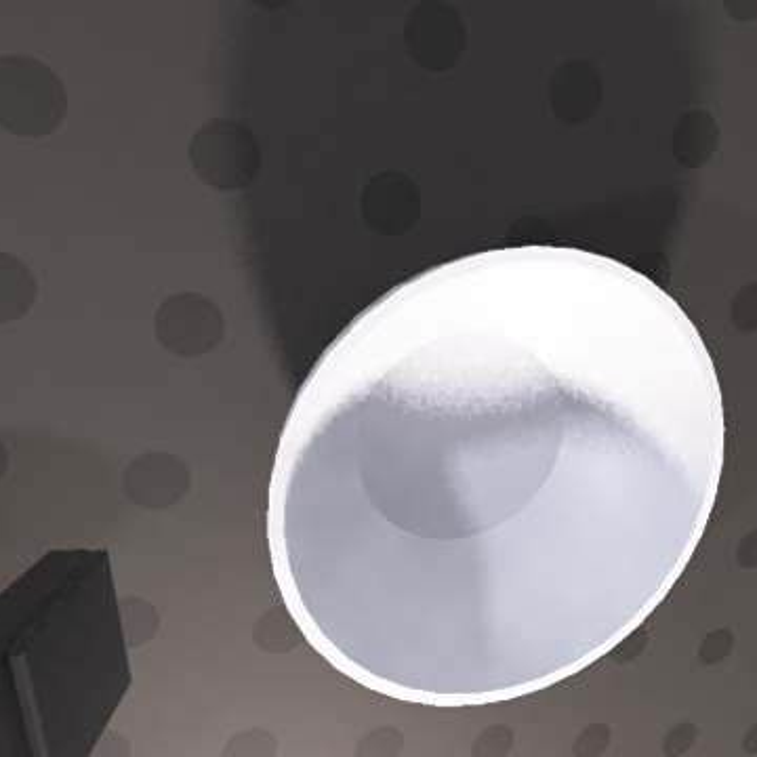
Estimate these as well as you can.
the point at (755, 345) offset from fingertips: Right: 9.3 cm / up: 1.1 cm / forward: 11.7 cm
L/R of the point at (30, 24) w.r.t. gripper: Left
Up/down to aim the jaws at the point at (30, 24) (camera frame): Up
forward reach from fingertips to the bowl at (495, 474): 8.6 cm
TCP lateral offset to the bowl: Right: 1.2 cm
